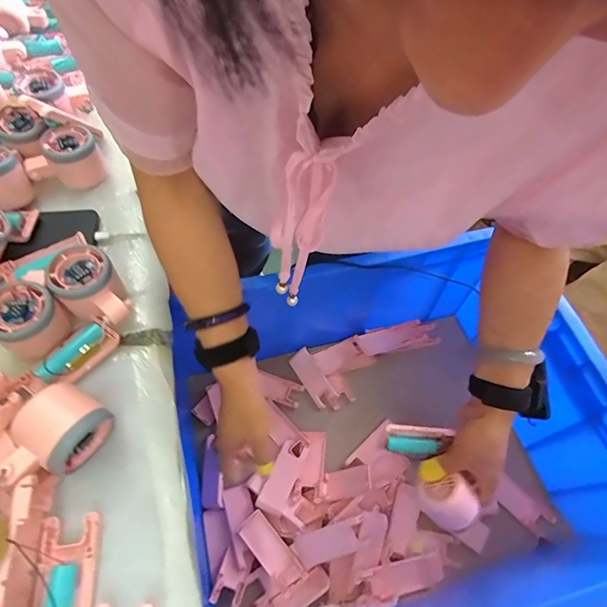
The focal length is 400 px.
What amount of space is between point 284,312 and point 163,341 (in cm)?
23.2

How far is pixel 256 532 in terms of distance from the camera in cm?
53.9

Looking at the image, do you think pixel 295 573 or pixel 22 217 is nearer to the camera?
pixel 22 217

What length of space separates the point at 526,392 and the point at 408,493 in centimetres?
23.8

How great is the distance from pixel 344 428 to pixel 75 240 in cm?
57.0

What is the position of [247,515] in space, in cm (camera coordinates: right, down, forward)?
(-7.7, 29.1, 55.4)

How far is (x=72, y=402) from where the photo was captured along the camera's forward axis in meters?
0.330

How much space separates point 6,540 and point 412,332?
0.596m

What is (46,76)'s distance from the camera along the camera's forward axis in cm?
51.1

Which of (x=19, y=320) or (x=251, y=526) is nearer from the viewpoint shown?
(x=19, y=320)

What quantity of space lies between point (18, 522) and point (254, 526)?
0.321m

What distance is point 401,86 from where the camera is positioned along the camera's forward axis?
0.723ft

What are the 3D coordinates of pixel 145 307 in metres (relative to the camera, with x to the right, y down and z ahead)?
(-0.170, 0.005, 0.434)

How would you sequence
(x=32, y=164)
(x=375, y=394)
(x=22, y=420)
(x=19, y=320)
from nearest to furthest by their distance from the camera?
(x=22, y=420) < (x=19, y=320) < (x=32, y=164) < (x=375, y=394)

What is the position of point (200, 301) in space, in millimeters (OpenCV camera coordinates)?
(-97, -2, 380)

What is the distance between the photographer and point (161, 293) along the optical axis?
444mm

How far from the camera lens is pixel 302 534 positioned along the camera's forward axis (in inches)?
21.81

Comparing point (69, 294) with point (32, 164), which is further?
point (32, 164)

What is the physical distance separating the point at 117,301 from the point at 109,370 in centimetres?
6.7

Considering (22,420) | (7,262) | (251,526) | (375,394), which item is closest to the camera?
(22,420)

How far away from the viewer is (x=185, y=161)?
333 mm

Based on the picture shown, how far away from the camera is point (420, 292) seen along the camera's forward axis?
0.646 meters

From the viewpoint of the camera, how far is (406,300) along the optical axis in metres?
0.655
